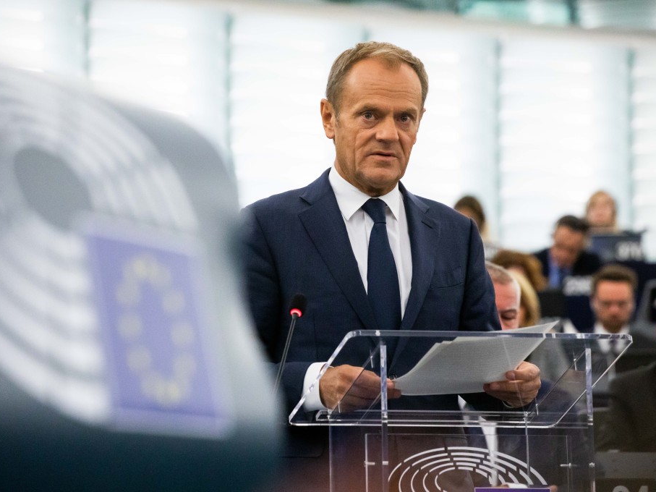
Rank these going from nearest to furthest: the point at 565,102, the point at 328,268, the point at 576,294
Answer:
the point at 328,268 → the point at 576,294 → the point at 565,102

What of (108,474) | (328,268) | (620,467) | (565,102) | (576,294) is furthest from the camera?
(565,102)

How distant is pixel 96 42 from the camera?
63.7ft

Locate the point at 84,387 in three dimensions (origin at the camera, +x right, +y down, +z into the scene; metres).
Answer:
(-0.11, 0.06, 0.91)

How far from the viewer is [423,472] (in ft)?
10.4

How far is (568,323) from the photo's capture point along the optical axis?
1138cm

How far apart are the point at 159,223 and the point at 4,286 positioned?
11 centimetres

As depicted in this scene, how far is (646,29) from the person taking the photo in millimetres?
23725

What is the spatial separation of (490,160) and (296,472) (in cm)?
1911

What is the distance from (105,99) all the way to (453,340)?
205 cm

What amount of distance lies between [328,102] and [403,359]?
1.19 meters

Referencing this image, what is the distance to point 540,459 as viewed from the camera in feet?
10.9

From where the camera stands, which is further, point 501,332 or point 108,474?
point 501,332

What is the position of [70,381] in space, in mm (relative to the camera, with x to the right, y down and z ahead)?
(-113, 60, 899)

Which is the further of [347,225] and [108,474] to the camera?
[347,225]

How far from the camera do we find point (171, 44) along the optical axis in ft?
66.1

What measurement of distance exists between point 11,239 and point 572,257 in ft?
43.3

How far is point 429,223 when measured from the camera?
4.10m

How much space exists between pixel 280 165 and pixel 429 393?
17.5 m

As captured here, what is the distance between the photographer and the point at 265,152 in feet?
67.9

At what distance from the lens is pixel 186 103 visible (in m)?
19.7

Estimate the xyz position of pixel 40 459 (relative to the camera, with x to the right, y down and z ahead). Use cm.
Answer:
(-12, 9, 87)

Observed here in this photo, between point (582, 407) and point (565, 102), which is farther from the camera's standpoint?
point (565, 102)
